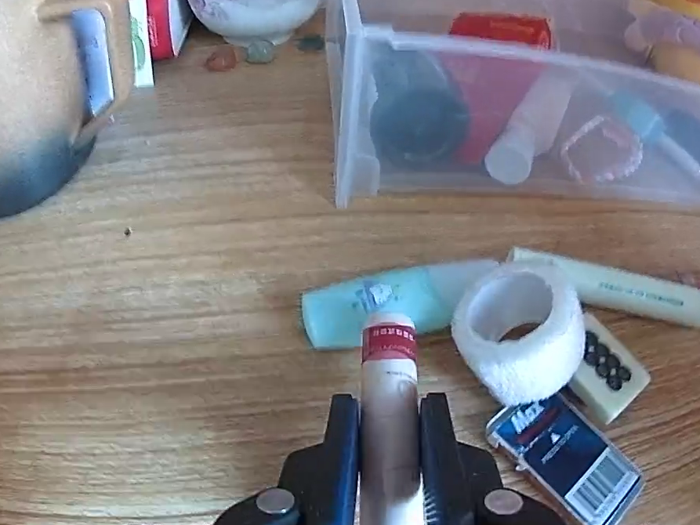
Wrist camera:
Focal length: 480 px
Reading the image from its right edge, does the white tape roll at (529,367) come later than the brown cup? -> no
If the white tape roll were nudged slightly leftward in the image, would it get farther sideways from the brown cup? -> no
Suppose the gripper picks items starting from the bottom of the frame and working up. Which of the brown cup or the white tape roll does it pick second? -> the brown cup
